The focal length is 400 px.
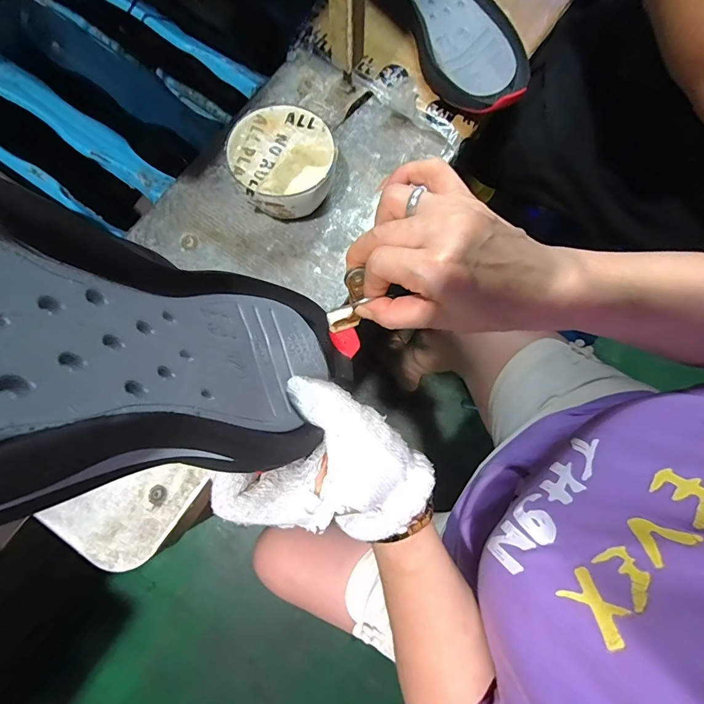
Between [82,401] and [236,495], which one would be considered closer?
[82,401]

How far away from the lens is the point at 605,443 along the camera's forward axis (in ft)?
0.892

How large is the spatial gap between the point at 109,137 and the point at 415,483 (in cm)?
59.6

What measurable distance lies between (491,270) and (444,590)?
0.207m

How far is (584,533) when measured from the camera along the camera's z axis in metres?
0.238

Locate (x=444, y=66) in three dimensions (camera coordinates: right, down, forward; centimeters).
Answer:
(10.6, -32.6, 45.1)

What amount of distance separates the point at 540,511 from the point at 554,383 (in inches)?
10.82

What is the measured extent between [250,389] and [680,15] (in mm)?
405

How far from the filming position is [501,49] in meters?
0.459

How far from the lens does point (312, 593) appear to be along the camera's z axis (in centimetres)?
53.1

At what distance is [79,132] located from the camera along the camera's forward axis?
0.527 m

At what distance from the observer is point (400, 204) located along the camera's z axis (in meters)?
0.233

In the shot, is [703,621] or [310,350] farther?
[310,350]

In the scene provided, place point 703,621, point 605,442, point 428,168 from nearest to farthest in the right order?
point 703,621 < point 428,168 < point 605,442

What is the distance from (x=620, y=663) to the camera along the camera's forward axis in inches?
7.27

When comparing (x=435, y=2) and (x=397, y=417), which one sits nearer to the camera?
(x=435, y=2)

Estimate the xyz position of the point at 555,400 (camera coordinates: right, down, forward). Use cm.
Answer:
(25.2, 6.1, 49.1)

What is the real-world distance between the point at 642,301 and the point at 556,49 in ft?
1.431

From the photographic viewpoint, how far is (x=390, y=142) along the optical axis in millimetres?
457

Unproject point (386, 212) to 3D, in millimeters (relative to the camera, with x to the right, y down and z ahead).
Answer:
(21, -84, 240)

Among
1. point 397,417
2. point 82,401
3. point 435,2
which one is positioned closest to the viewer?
point 82,401

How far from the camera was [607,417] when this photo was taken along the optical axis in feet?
0.950

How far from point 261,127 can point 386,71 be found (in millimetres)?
189
